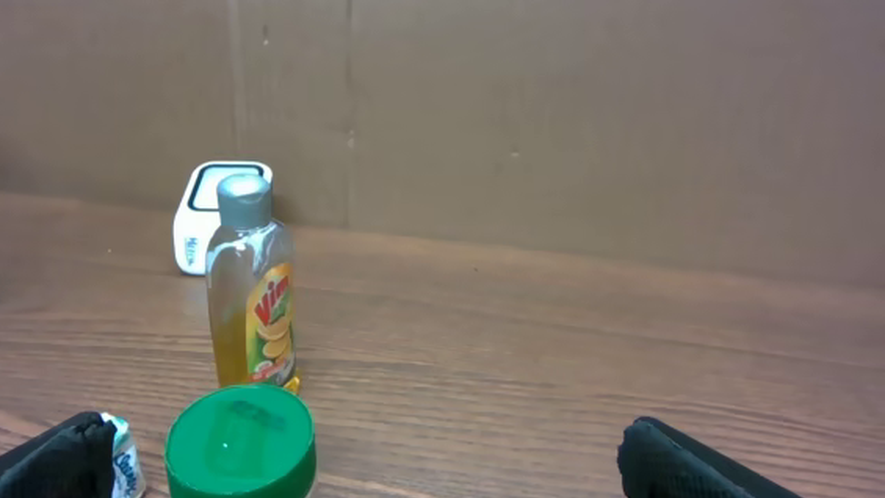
Q: Reading the photo as a north-up map, which of the bottle at pixel (249,251) or the green-lidded jar would you reach first when walking in from its southern edge?
A: the green-lidded jar
Q: To retreat from the green-lidded jar, should a gripper at the image's centre head right or left in the picture?
A: right
Q: Would a sideways shift to the camera's left take the gripper away from or toward the bottle at pixel (249,251)?
A: toward
Q: To centre the green-lidded jar in the next shot, should the wrist yaw right or left?
A: left
